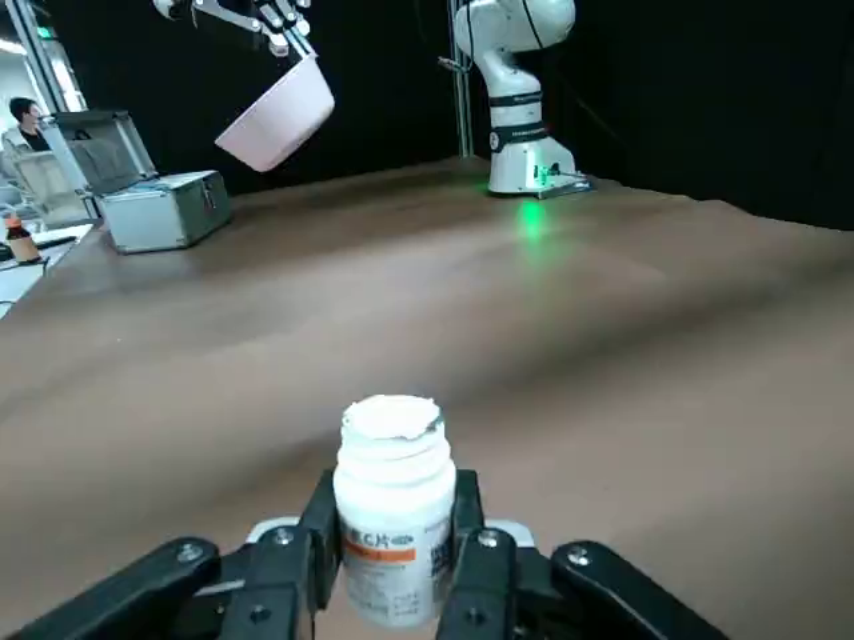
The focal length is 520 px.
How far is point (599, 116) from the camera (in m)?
1.13
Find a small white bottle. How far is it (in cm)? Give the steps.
Location: (395, 472)
Edges: (339, 512), (450, 512)
Size in the image = 450 − 339 = 111 px
Physical size ≈ 2.7 cm
Depth = focal length × physical size / size in the image = 520 × 2.7 / 111 = 12.6 cm
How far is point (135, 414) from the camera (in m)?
0.50
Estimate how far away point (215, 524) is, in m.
0.36
